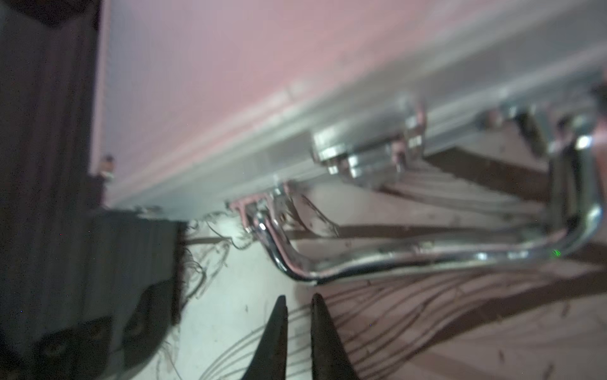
### Tell me the distance from the viewpoint to point 332,315. Give it in cm.
10 cm.

### How distant is point 238,366 from point 508,150 (cm)?
15 cm.

### Point 238,366 — depth (cm)?
11 cm.

### If you stretched a string from point 57,206 straight to point 68,185, how long would it be (cm)?
1 cm.

### What is the distance between the camera and point 68,185 (cm)?
10 cm.

### What distance is point 522,287 from the camera at (cm)?
7 cm.

### Determine the distance from point 522,287 to point 332,315. Give it in cm.
7 cm.

